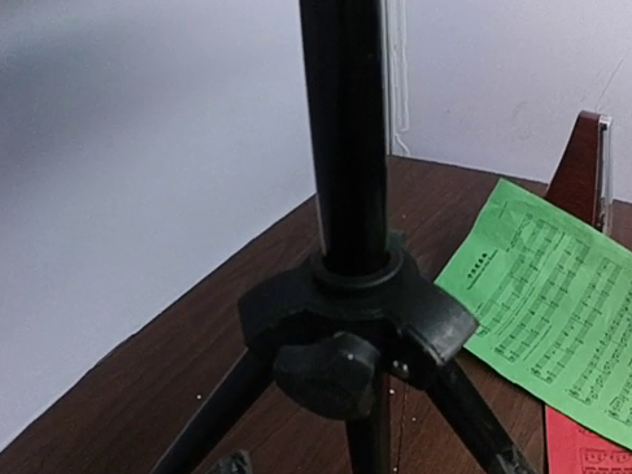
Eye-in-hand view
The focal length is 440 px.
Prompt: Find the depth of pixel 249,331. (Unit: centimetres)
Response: 12.0

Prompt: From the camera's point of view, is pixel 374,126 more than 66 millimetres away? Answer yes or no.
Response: Yes

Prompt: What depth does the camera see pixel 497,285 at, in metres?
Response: 0.441

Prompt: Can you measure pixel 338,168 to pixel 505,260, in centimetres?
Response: 40.1

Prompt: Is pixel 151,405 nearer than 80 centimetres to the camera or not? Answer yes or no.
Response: Yes

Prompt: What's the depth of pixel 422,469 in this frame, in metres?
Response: 0.294

